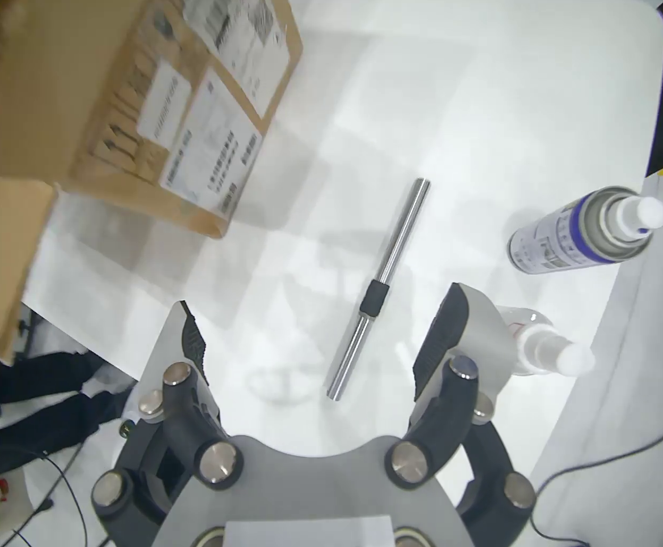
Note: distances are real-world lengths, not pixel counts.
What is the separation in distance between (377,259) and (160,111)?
8.29 inches

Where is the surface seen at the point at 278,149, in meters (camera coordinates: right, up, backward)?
(-0.060, 0.136, -0.282)

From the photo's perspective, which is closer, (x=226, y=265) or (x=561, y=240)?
(x=561, y=240)

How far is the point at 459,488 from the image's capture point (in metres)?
0.229

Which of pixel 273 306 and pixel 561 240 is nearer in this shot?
pixel 561 240

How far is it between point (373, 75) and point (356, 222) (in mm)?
161

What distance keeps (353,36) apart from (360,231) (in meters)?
0.222

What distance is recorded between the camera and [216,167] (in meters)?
0.236

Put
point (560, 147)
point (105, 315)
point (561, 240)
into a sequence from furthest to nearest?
point (105, 315) > point (560, 147) > point (561, 240)

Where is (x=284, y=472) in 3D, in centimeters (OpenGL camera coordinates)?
(-1.0, -4.2, -5.3)

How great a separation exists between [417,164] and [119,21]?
242 mm

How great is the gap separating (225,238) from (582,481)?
1.123 meters

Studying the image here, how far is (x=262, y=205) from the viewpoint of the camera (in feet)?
0.930

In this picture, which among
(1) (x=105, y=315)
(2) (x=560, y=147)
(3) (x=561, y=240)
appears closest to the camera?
(3) (x=561, y=240)

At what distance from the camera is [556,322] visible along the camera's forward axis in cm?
22.1

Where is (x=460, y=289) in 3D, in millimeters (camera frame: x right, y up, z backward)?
(48, -7, -96)

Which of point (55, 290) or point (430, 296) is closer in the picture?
point (430, 296)

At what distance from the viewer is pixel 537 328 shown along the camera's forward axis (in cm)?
17.2

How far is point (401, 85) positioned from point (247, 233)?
22.8 cm

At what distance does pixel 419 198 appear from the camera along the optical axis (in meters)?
0.247

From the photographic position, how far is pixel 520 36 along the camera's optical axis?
0.778ft

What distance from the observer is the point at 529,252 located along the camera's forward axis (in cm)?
19.9

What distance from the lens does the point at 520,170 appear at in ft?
0.763
